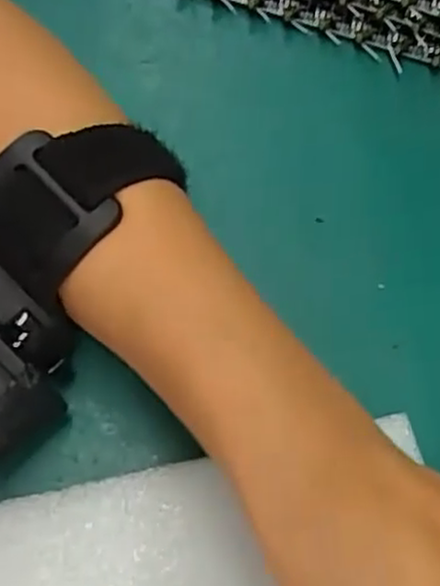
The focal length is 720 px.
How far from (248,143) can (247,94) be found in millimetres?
24

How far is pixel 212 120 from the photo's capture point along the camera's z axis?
0.937 ft

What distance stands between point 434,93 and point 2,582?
0.782 feet

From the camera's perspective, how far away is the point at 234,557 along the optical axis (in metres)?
0.203

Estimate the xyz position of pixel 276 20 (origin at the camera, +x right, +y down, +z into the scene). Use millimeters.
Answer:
(24, -114, 300)

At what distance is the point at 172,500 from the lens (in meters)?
0.210

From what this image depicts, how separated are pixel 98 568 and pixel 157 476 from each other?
1.17 inches

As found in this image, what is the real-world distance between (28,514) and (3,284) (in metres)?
0.066

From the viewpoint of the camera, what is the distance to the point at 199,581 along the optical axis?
0.201 m

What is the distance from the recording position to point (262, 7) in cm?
30.0

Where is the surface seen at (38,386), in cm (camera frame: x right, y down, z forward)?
(-4.8, 2.5, 19.3)

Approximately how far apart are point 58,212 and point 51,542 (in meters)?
0.093

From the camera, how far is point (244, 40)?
0.986 feet

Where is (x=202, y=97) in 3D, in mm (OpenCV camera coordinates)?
(-7, -79, 288)

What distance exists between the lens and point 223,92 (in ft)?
0.953

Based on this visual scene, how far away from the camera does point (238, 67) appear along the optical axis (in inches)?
11.65

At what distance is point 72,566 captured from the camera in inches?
7.92

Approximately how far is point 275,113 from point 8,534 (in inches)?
7.22
